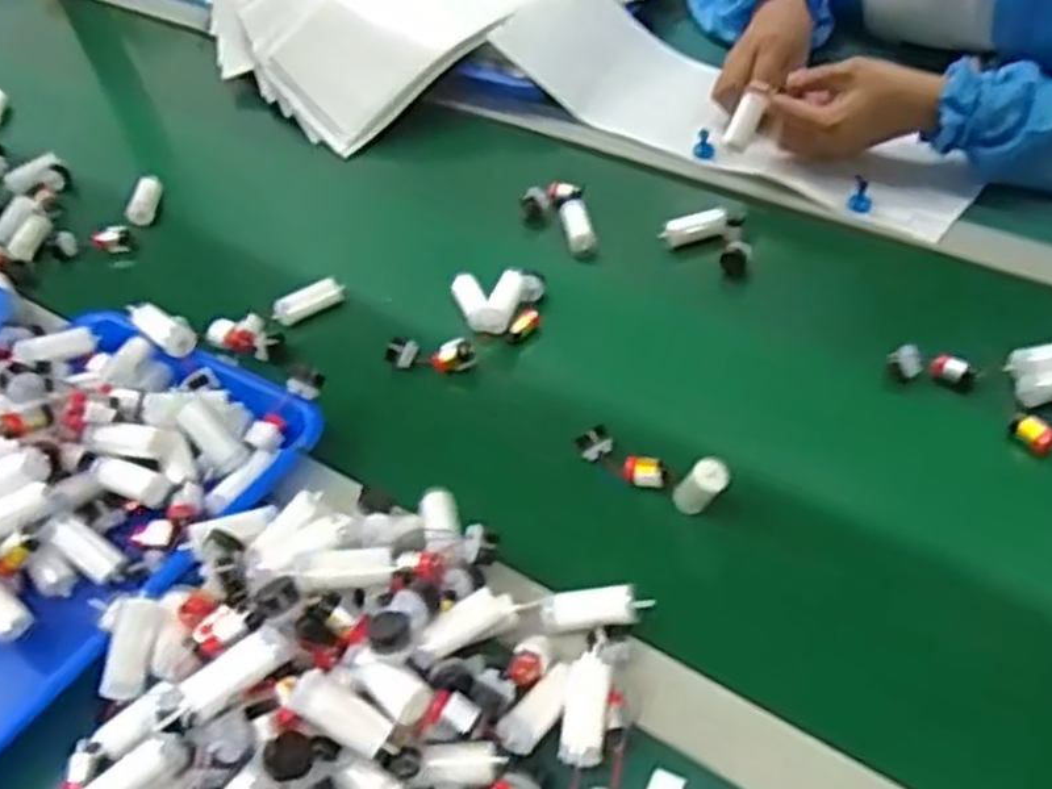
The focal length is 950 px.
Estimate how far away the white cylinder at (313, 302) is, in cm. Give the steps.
Opposite edges: (272, 319), (344, 285)
Actual size ≈ 6.2 cm
Size in pixels = √((344 − 272)² + (319 − 285)²) = 80 px
Distance = focal length × actual size ÷ size in pixels = 950 × 6.2 ÷ 80 = 73.6 cm
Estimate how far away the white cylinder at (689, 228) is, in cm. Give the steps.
Opposite edges: (659, 237), (729, 217)
Actual size ≈ 5.9 cm
Size in pixels = √((729 − 659)² + (237 − 217)²) = 73 px
Distance = focal length × actual size ÷ size in pixels = 950 × 5.9 ÷ 73 = 76.8 cm
